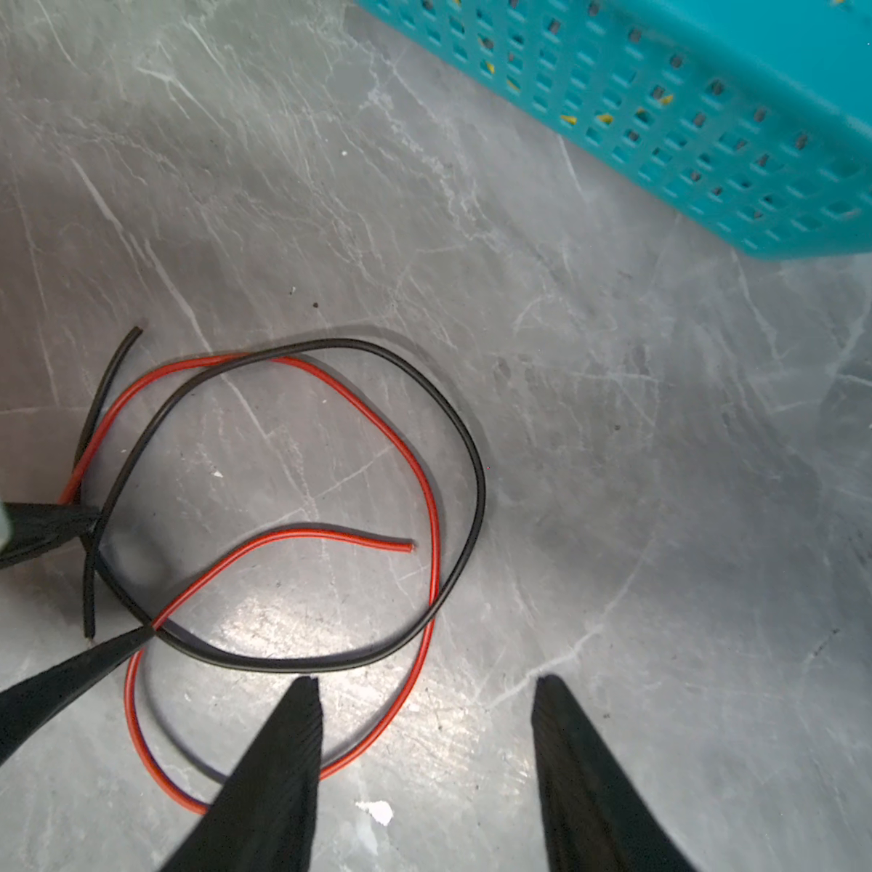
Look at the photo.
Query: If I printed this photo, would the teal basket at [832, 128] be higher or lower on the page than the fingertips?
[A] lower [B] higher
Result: B
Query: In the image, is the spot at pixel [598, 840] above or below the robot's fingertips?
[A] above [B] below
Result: B
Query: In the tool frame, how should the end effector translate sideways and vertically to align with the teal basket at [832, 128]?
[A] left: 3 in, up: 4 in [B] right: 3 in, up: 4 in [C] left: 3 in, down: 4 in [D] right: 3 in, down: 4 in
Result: B
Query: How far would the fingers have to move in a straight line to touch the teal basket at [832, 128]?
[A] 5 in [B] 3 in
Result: A
